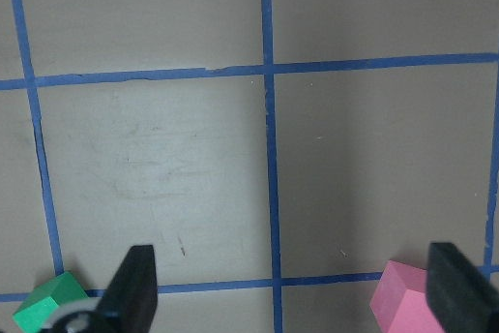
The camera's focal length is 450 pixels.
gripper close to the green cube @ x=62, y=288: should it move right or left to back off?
right

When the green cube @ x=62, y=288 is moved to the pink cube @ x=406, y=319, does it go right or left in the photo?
right

